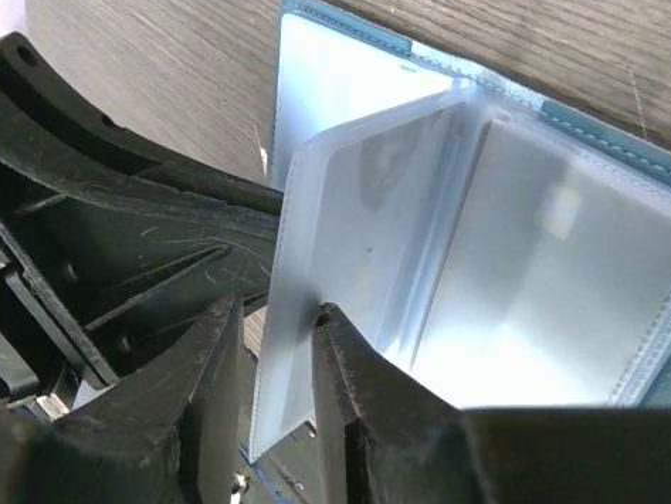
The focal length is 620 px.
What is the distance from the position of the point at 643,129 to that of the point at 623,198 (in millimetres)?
15

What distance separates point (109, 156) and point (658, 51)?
0.145 metres

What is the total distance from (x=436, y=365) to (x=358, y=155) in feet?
0.300

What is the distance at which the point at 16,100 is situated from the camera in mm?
168

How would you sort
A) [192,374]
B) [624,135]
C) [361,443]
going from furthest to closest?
[624,135] → [192,374] → [361,443]

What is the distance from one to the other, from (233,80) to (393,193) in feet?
0.399

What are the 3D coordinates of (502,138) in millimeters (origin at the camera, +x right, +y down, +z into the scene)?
(41, -28, 155)

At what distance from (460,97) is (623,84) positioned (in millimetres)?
38

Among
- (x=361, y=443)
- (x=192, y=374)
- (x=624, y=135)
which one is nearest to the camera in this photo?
(x=361, y=443)

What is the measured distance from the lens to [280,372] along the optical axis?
0.470 ft

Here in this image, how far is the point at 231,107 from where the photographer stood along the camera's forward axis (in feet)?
0.819

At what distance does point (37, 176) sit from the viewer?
15.0 cm

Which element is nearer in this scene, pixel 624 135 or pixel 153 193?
pixel 624 135

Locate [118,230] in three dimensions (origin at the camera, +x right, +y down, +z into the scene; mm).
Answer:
(-63, -6, 173)

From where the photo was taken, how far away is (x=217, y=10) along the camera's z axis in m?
0.237

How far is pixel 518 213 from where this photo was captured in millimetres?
157

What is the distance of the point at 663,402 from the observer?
0.464 feet

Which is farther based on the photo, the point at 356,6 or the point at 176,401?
the point at 356,6

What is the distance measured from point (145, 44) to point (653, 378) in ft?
0.854

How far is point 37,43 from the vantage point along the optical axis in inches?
17.17

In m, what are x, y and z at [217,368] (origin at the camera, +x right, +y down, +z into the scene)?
(-0.020, 0.019, 0.102)

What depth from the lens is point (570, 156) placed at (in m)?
0.142

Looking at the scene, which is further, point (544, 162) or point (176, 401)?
point (544, 162)
